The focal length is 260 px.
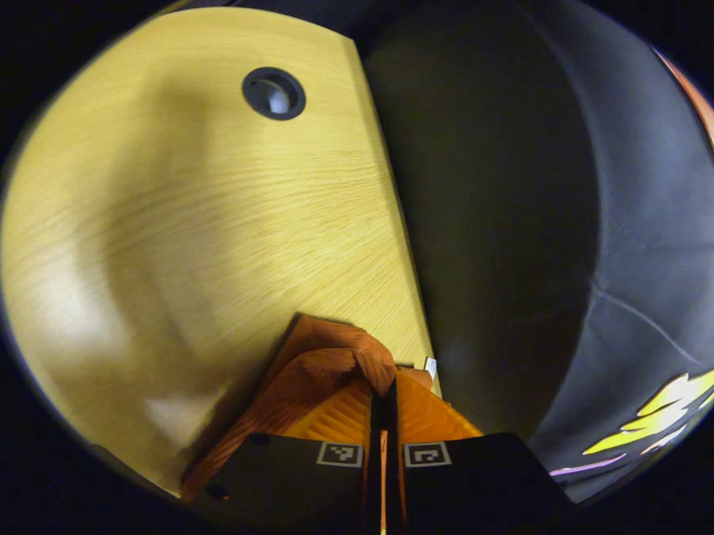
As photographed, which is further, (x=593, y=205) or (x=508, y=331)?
(x=508, y=331)

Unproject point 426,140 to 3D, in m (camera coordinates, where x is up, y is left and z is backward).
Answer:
(0.108, -0.049, -0.164)

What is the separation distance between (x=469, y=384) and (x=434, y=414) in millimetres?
222

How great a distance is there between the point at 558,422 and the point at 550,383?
10.2 cm

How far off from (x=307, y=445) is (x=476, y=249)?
0.591 feet

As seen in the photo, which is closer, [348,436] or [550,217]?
[348,436]

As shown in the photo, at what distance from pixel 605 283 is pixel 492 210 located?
0.11 meters

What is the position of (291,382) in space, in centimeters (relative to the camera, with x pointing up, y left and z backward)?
(-6.7, 3.6, -11.8)

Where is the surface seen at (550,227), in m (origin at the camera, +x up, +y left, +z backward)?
(0.031, -0.124, -0.130)

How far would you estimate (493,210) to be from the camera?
6.09 inches

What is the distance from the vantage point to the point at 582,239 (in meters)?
0.12

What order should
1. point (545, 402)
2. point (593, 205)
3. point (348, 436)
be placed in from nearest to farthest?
1. point (348, 436)
2. point (593, 205)
3. point (545, 402)

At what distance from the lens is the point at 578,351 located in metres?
0.15

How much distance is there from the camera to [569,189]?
109mm

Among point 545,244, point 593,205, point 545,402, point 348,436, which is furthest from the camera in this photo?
point 545,402

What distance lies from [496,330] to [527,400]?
12.3 centimetres

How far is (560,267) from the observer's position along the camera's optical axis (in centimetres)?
13.5

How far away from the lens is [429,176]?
180 millimetres

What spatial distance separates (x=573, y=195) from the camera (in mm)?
109

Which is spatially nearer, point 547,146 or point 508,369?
point 547,146

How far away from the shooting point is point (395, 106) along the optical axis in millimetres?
165

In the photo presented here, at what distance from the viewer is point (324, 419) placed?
8.7 cm

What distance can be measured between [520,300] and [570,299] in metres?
0.04
